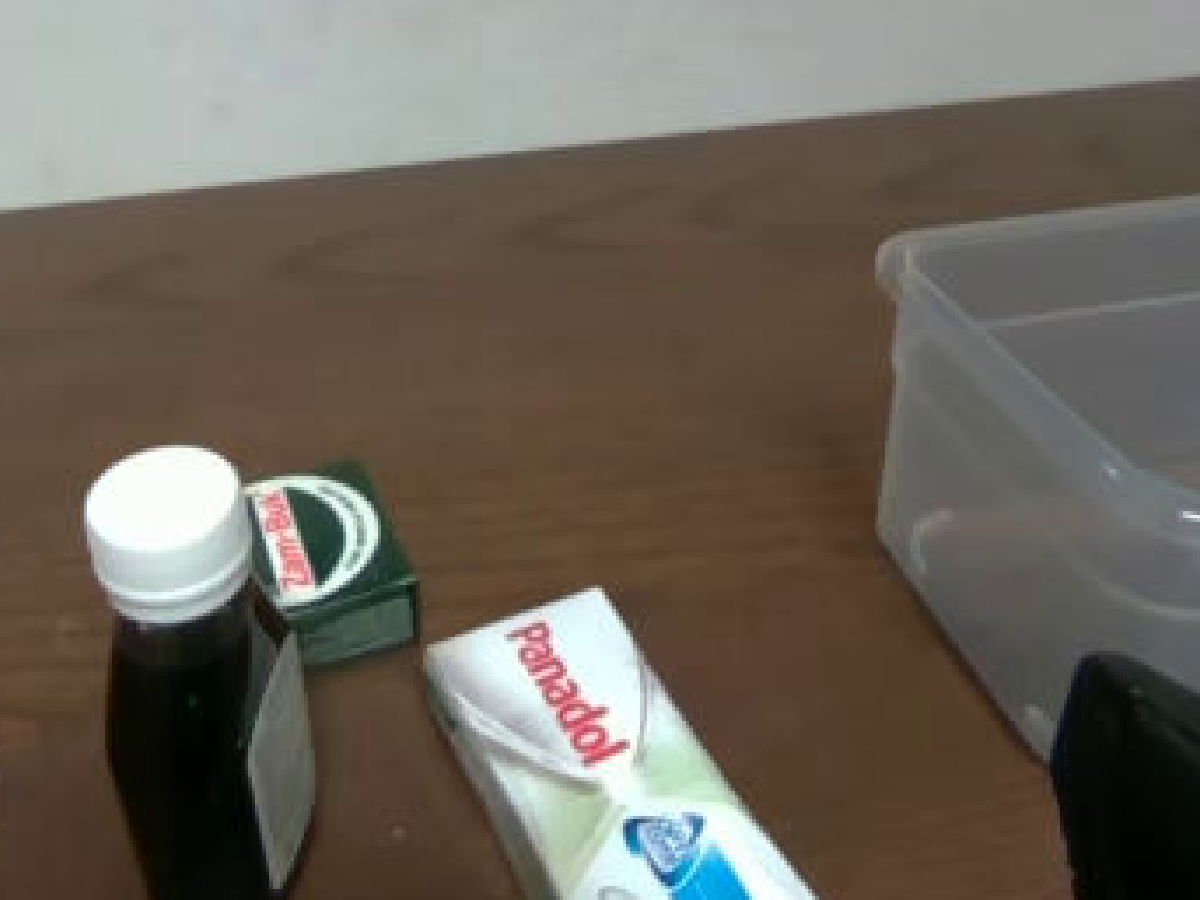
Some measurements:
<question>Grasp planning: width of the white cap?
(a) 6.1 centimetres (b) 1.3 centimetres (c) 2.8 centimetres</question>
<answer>c</answer>
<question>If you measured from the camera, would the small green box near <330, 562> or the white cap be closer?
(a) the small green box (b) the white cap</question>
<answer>b</answer>
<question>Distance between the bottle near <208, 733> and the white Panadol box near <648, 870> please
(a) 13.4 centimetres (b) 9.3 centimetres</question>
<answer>b</answer>
